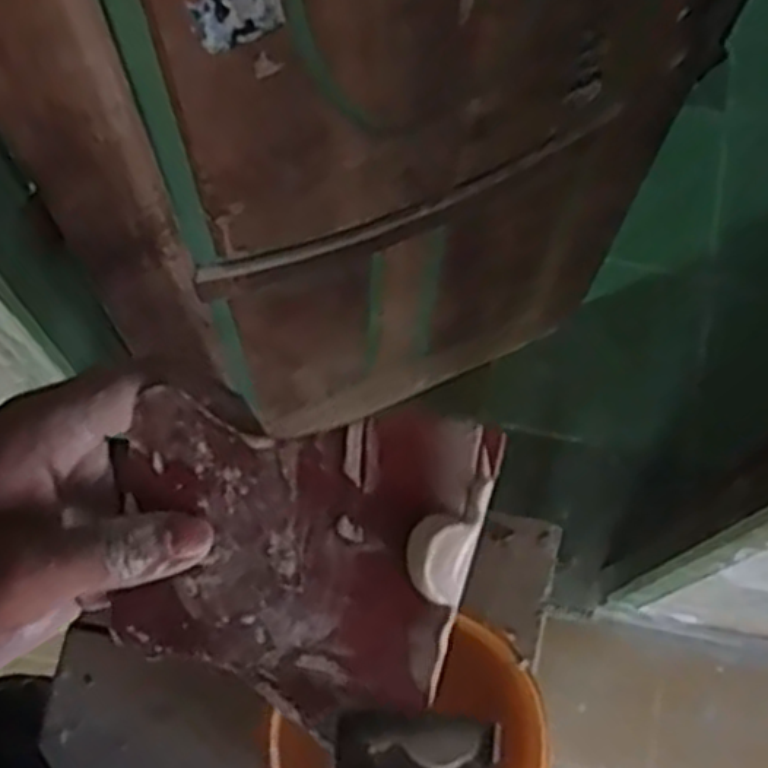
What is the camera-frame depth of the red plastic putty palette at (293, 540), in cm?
30.1
